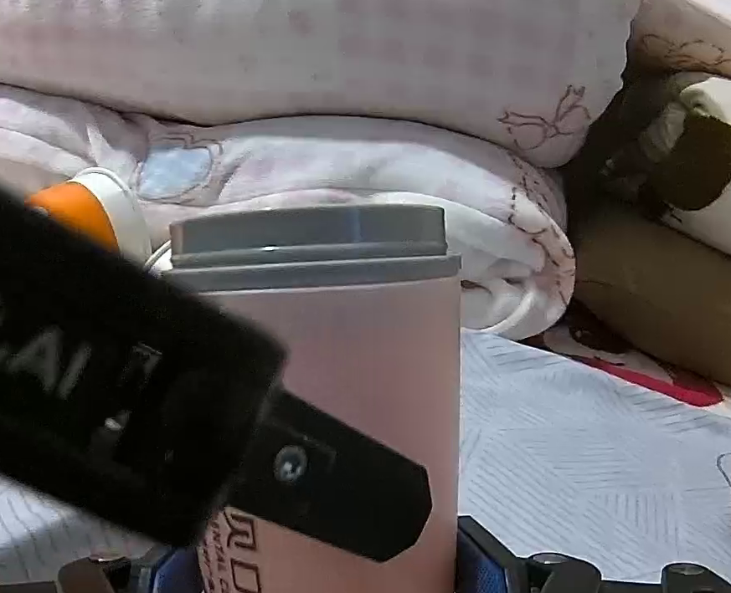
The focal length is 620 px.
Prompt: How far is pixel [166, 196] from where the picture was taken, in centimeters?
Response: 41.8 cm.

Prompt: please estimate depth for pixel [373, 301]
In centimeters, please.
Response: 9.7 cm.

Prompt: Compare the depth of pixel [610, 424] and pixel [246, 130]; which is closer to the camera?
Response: Pixel [610, 424].

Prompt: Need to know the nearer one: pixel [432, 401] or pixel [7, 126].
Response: Pixel [432, 401].

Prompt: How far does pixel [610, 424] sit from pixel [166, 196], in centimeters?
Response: 32.3 cm.

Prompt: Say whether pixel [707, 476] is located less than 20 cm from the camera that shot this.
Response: No.

